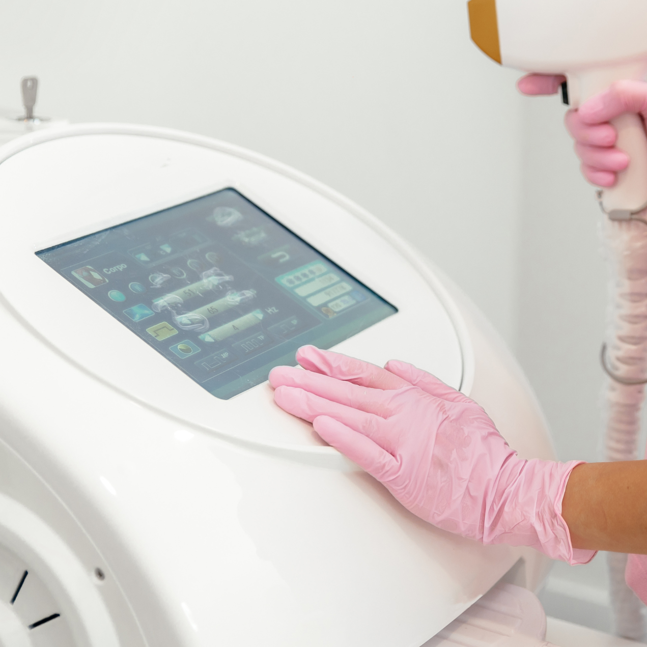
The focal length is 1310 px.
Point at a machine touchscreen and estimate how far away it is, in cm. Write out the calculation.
Location: (219, 288)
Edge pixels: (37, 255), (396, 312)
Apparent size = √((396 − 37)² + (312 − 255)²) = 363 px
True size ≈ 23.0 cm
Depth = focal length × true size / apparent size = 1310 × 23.0 / 363 = 83.0 cm
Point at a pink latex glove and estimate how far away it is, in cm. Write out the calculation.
Location: (431, 449)
Edge pixels: (275, 368), (593, 553)
Apparent size = √((593 − 275)² + (553 − 368)²) = 368 px
True size ≈ 21.8 cm
Depth = focal length × true size / apparent size = 1310 × 21.8 / 368 = 77.6 cm
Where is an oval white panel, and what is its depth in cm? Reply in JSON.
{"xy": [162, 180], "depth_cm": 87.7}
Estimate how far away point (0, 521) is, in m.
0.663
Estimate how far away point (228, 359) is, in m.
0.780
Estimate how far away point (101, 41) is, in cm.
110.0
